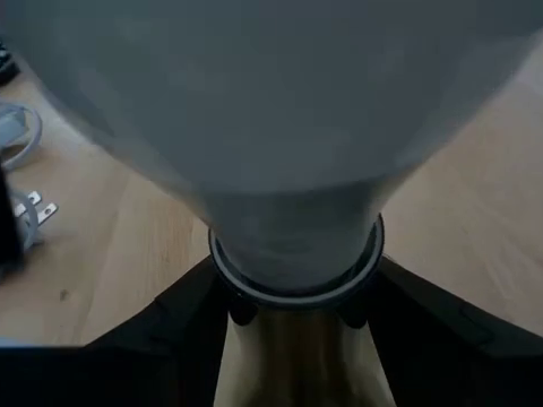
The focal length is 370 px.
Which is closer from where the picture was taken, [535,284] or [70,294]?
[535,284]

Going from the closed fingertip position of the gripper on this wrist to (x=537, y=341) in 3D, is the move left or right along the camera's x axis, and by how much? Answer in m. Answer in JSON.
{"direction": "right", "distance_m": 0.037}

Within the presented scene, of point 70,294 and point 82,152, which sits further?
point 82,152

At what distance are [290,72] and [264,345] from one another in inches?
4.16

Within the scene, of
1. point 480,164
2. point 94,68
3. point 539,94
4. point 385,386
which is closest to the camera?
point 94,68

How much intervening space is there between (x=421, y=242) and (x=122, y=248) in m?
0.137

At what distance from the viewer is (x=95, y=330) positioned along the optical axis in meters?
0.149

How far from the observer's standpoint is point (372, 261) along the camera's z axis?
0.087 metres

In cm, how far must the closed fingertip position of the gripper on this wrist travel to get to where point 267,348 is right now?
3.4

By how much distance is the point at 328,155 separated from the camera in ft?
0.150

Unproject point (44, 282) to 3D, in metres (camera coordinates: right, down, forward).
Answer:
(-0.107, 0.037, 0.169)

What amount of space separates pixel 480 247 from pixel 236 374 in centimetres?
11.0

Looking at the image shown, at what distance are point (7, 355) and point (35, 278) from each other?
16.2 cm

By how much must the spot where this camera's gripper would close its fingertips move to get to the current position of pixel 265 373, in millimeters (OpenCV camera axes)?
(-9, 36, 10)

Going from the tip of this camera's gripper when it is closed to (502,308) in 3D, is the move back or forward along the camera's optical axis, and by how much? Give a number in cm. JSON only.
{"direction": "forward", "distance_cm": 2.5}

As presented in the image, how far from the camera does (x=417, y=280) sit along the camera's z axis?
0.087 meters

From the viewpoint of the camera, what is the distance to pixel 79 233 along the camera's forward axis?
0.184m

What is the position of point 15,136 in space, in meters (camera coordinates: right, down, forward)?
(-0.164, -0.043, 0.228)

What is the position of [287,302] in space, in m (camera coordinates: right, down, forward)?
(0.004, 0.022, 0.083)

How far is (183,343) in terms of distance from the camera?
0.198 feet

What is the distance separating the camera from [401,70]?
4.1cm

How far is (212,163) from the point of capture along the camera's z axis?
47mm

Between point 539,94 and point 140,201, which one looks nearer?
point 140,201

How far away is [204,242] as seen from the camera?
0.169m

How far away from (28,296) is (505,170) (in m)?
0.234

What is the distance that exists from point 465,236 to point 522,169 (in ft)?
0.180

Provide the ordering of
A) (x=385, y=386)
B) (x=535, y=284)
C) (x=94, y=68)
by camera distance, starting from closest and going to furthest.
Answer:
(x=94, y=68) < (x=385, y=386) < (x=535, y=284)
